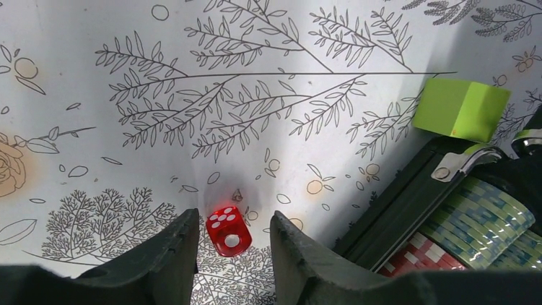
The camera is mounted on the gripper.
Input: Quick check: the lime green cube at [462, 105] or the red die at [226, 227], which is closer to the claw?
Output: the red die
